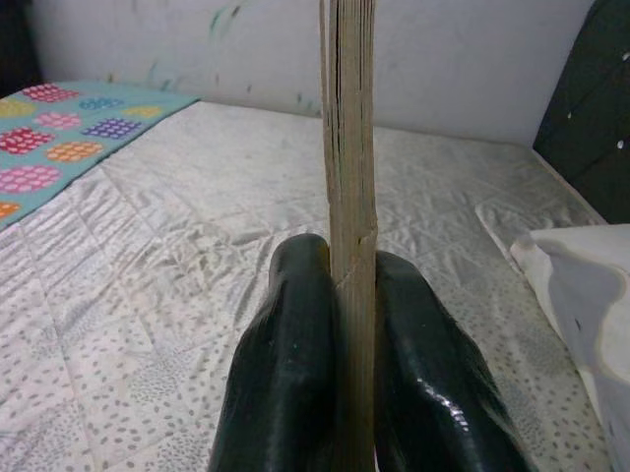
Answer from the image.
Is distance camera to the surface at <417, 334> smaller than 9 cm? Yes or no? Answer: Yes.
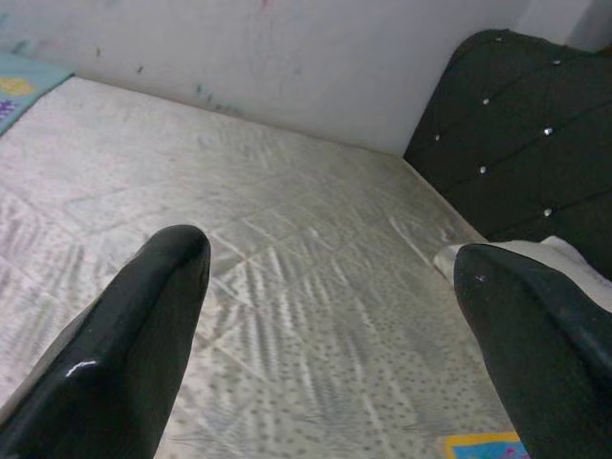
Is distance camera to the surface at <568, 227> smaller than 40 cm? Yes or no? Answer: No.
